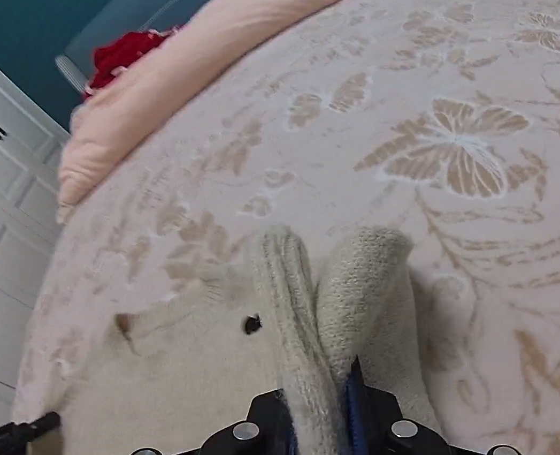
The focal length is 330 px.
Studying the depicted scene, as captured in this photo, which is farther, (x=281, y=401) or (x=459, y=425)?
(x=459, y=425)

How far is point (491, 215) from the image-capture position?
0.178m

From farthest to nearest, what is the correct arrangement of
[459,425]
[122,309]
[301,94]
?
[301,94] > [122,309] > [459,425]

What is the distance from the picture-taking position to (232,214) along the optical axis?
347 millimetres

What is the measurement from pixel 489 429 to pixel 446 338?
0.055m

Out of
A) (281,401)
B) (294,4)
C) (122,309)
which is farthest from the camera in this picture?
(294,4)

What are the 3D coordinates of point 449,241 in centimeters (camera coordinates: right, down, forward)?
(10.4, 0.6, 18.6)

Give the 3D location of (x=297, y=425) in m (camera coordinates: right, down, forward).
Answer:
(0.004, 0.056, 0.083)

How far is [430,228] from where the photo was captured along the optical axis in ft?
0.656

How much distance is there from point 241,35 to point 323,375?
3.023ft

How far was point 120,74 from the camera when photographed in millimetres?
1131

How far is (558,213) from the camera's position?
0.150m

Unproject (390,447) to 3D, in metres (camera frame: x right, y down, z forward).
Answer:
(0.026, 0.053, 0.065)

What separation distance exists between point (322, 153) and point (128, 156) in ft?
2.598

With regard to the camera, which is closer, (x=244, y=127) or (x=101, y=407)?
(x=101, y=407)

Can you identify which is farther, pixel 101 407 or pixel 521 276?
pixel 101 407

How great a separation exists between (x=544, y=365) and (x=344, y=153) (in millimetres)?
243

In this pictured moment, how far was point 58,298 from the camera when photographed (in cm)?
61.8

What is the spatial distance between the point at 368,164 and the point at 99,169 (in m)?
0.929

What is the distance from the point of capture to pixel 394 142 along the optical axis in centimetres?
27.5

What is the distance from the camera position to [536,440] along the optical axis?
0.299ft

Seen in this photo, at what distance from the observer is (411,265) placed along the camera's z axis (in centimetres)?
19.2

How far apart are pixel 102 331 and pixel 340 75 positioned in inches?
18.60
